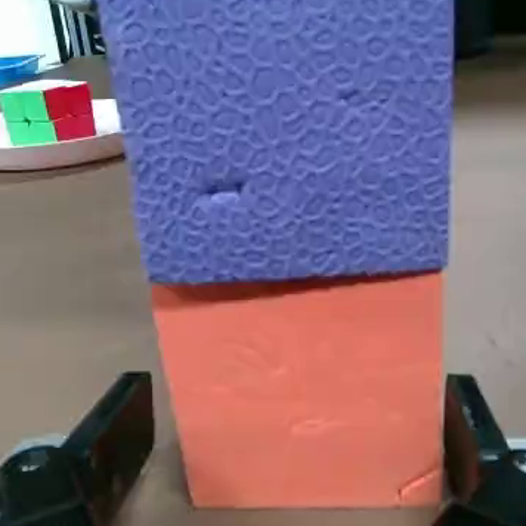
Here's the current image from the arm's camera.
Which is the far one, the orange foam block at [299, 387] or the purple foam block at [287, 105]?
The orange foam block is further away.
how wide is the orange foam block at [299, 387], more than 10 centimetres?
No.
